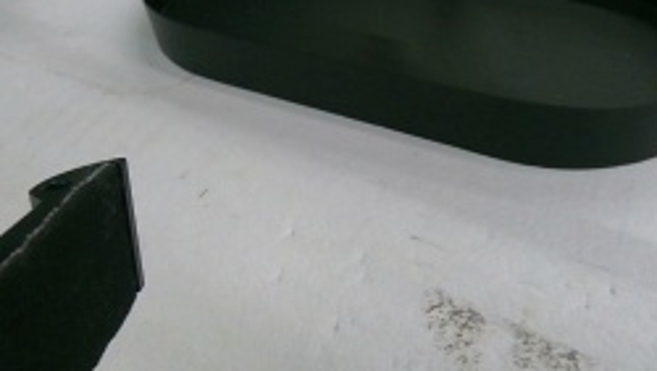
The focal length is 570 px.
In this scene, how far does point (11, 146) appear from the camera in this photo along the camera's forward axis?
10.22 inches

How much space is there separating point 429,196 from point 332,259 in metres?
0.045

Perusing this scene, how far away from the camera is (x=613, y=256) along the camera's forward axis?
186 mm

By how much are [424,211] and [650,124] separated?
0.284 ft

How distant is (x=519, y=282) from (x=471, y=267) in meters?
0.016

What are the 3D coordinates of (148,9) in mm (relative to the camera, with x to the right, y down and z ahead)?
(-88, -86, 279)

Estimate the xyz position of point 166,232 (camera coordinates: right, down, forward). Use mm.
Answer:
(-60, 17, 214)

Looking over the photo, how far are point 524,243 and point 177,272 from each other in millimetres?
119

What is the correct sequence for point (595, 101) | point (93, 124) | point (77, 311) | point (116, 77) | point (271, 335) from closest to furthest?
1. point (77, 311)
2. point (271, 335)
3. point (595, 101)
4. point (93, 124)
5. point (116, 77)

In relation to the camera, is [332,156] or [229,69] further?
[229,69]

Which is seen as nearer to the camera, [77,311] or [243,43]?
[77,311]

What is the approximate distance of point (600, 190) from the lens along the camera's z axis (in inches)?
8.12

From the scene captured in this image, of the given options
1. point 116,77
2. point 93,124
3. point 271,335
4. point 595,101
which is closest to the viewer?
point 271,335

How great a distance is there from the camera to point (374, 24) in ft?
0.981

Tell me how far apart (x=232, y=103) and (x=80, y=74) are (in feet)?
0.301

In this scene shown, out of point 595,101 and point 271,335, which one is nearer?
point 271,335

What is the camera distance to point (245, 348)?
178 millimetres

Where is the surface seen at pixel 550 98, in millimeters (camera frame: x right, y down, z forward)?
(97, -38, 245)

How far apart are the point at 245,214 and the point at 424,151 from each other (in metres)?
0.075

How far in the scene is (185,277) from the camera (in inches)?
7.82

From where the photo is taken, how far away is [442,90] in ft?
0.696

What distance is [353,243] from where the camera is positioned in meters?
0.201

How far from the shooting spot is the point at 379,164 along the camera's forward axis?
227 mm
